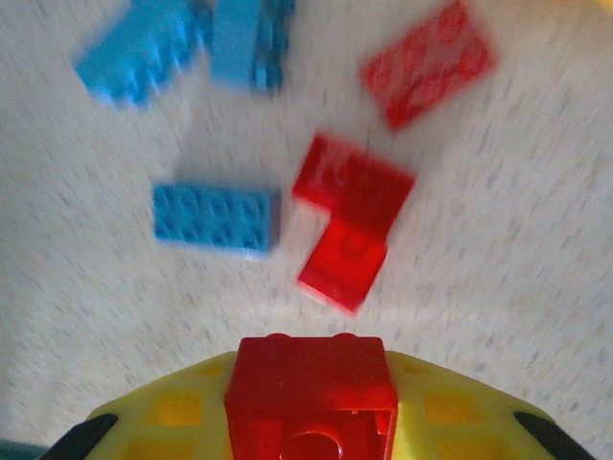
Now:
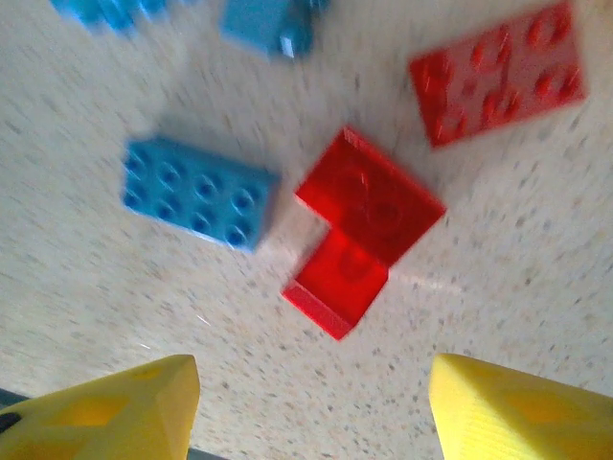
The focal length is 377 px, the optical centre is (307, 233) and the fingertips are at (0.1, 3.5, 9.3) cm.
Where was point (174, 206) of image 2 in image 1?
[196, 228]
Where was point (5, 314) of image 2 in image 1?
[65, 371]
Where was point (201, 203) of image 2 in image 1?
[217, 222]
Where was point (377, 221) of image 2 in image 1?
[364, 203]
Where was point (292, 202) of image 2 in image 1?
[293, 210]
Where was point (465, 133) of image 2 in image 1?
[414, 116]
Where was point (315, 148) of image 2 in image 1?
[301, 158]
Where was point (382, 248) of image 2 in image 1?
[374, 224]
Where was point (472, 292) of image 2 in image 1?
[469, 255]
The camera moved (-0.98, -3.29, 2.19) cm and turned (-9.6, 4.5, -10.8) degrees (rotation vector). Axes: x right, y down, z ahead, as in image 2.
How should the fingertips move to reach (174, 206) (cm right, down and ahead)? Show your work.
Match in image 1: (196, 228)
Lens distortion: small
With the camera's turn undone = (196, 228) rotated by (9.6, -4.5, 10.8) degrees = (170, 139)
Shift in y = 139 - 206 = -67 px
Pixels from centre = 139 - 233 = -94 px
Depth = (focal length * move down - pixels from centre * move ahead) / shift = (377 * (-3.29) - (-94) * 2.19) / (-67) = (-1240.33 - (-205.86)) / (-67) = -1034.47 / (-67) = 15.4 cm
Right of the camera = (x - centre x) * depth / focal length = (174 - 307) * 15.4 / 377 = -5.4 cm
Down from the camera = (y - centre y) * depth / focal length = (206 - 233) * 15.4 / 377 = -1.1 cm
Offset = (right, down, depth) - fingertips = (-5.4, -1.1, 15.4) - (0.1, 3.5, 9.3) = (-5.5, -4.6, 6.1) cm
Between the fingers? no
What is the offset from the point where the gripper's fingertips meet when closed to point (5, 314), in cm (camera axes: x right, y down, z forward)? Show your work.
Match in image 1: (65, 371)
Lens distortion: small
With the camera's turn undone = (65, 371) rotated by (9.6, -4.5, 10.8) degrees = (14, 258)
Shift in y = 258 - 314 = -56 px
Pixels from centre = 258 - 233 = 25 px
Depth = (focal length * move down - pixels from centre * move ahead) / shift = (377 * (-3.29) - 25 * 2.19) / (-56) = (-1240.33 - 54.75) / (-56) = -1295.08 / (-56) = 23.1 cm
Right of the camera: about -18.9 cm
Down from the camera: about 5.0 cm
Offset = (right, down, depth) - fingertips = (-18.9, 5.0, 23.1) - (0.1, 3.5, 9.3) = (-19.0, 1.5, 13.8) cm
Between the fingers? no
